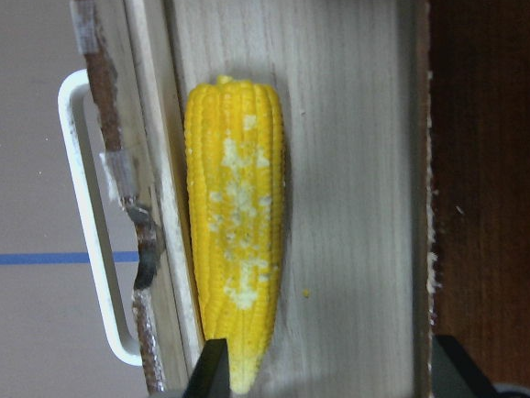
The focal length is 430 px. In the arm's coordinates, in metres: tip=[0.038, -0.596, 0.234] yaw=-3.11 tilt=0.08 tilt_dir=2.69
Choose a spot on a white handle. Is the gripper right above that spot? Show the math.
White handle: at (124, 346)
Where the gripper would land: (303, 266)
Error right in the picture ≈ -0.106 m
Error up in the picture ≈ -0.036 m
Picture right, in the arm's axes = (cos(yaw), sin(yaw)) = (cos(-3.11), sin(-3.11)) = (-1.000, -0.032)
Picture up, in the arm's axes = (-sin(yaw), cos(yaw)) = (0.032, -1.000)
Move = error right × picture right + error up × picture up = -0.106 × (-1.000, -0.032) + (-0.036) × (0.032, -1.000) = (0.105, 0.039) m
Target = tip + move = (0.038, -0.596) + (0.105, 0.039) = (0.143, -0.557) m
Distance to move = √(0.105² + 0.039²) = 0.112 m
Lined up (within 0.02 m)? 0.112 ≥ 0.02, so no
